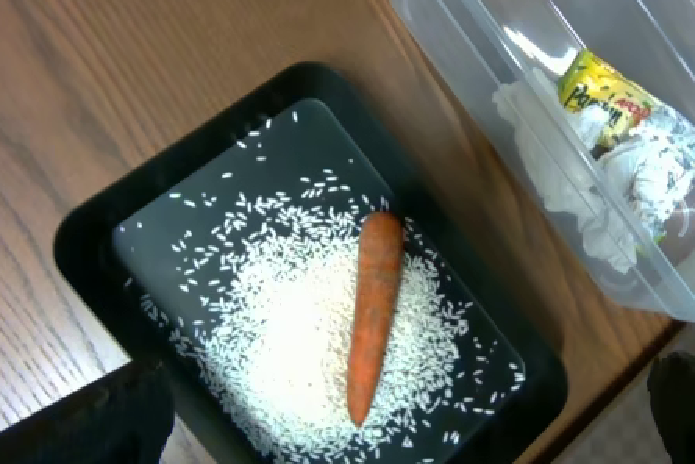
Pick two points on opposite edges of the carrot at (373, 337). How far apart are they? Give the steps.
Actual size ≈ 12.6 cm
Endpoints: (366, 417), (384, 213)
Apparent size = √((384 − 366)² + (417 − 213)²) = 205 px
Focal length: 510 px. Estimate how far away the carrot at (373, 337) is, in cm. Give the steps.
Distance from the camera = focal length × actual size / apparent size = 510 × 12.6 / 205 = 31.3 cm
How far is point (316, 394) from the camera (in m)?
0.317
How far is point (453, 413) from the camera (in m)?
0.338
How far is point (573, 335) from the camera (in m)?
0.368
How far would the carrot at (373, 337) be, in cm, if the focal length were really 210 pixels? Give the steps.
Distance from the camera = focal length × actual size / apparent size = 210 × 12.6 / 205 = 12.9 cm
